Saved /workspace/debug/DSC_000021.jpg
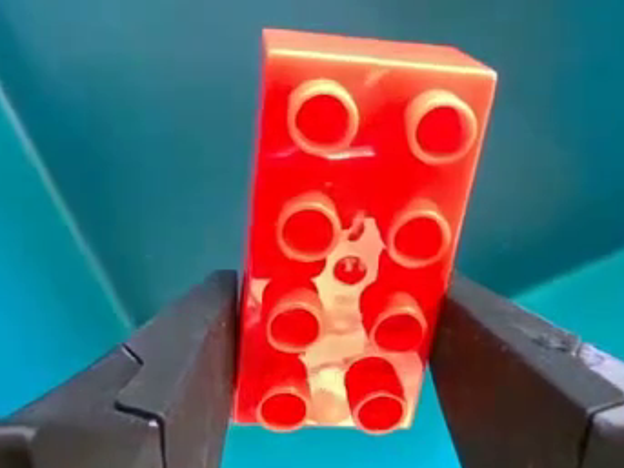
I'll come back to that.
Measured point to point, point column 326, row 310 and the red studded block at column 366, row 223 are 1.5 centimeters apart.
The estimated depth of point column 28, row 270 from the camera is 13.8 centimeters.
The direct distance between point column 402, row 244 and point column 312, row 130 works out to 2.2 centimeters.
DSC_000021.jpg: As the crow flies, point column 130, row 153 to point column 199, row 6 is 4.3 centimeters.
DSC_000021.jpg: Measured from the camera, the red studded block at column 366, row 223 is 8.8 centimeters away.
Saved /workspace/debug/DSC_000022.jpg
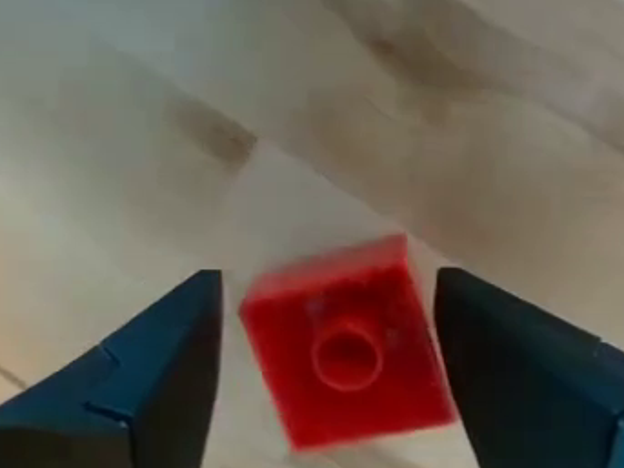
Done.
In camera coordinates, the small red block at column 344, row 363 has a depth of 11.1 centimeters.
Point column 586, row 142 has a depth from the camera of 11.8 centimeters.
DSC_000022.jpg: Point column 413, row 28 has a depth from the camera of 11.8 centimeters.
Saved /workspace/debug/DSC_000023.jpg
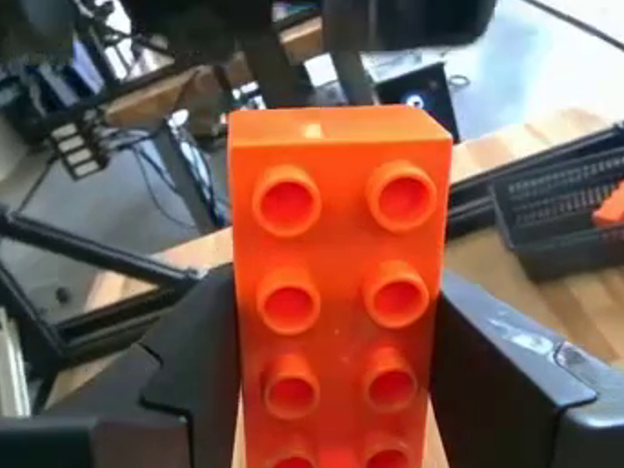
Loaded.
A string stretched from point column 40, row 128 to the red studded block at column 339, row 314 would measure 183.5 centimeters.
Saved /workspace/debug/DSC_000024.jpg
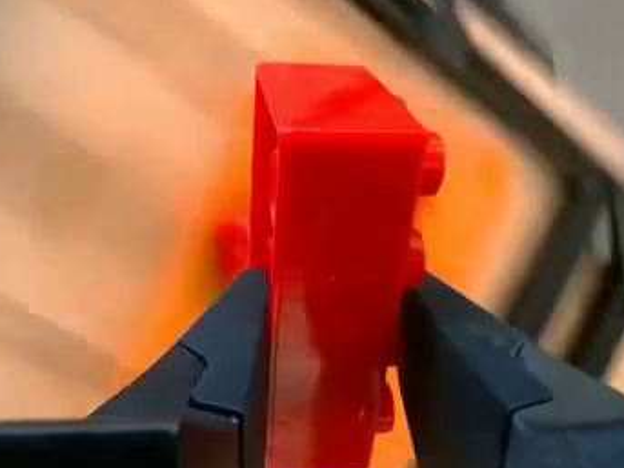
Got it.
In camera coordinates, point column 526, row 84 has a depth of 33.7 centimeters.
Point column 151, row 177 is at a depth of 28.1 centimeters.
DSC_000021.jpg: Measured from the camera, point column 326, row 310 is 9.3 centimeters away.
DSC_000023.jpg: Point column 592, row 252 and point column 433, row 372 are 46.4 centimeters apart.
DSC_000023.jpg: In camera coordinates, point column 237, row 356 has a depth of 9.0 centimeters.
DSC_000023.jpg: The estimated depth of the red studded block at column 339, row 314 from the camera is 9.3 centimeters.
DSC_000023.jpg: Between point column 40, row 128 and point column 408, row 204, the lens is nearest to point column 408, row 204.
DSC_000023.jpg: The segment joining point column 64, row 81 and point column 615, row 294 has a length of 169.7 centimeters.
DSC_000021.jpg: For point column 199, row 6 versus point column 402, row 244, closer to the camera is point column 402, row 244.
